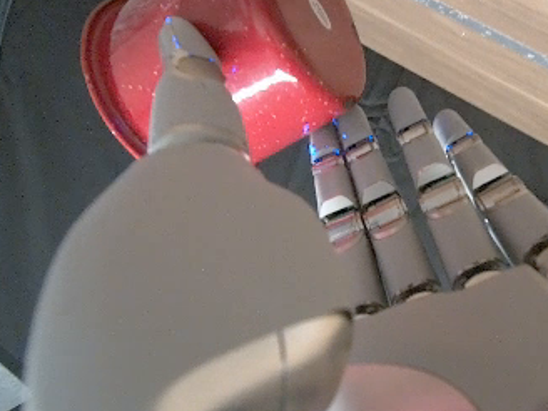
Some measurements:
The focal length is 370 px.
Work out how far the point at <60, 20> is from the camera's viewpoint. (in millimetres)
824 millimetres.
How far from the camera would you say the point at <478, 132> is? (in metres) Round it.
0.49 metres.
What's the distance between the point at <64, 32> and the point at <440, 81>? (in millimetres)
714 millimetres.
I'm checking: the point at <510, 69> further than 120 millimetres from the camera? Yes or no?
Yes.
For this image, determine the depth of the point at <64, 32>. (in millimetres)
822 millimetres.
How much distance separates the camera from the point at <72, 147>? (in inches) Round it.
33 inches.
